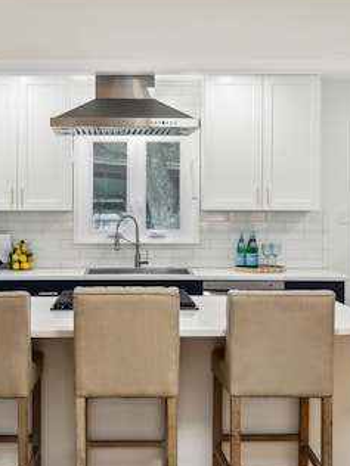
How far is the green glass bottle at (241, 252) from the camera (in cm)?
554.7
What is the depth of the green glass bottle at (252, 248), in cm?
553.1
